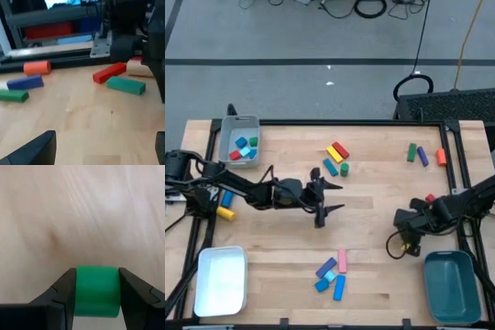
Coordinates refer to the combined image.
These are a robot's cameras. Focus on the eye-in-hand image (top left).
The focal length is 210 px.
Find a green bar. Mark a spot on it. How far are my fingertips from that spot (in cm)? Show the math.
Where the fingertips would meet: pixel (106, 143), depth ≈ 11.0 cm
Green bar: pixel (124, 86), depth ≈ 39.0 cm
Forward = object depth − fingertip depth = 39.0 − 11.0 = 28.0 cm
Right of the fingertips ≈ 5.9 cm
Down from the fingertips ≈ -5.8 cm
Straight-line distance = √(forward² + right² + down²) = √(28.0² + 5.9² + (-5.8)²) = 29.2 cm
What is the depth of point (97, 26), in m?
2.039
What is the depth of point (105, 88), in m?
0.414
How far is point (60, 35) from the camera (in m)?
2.161
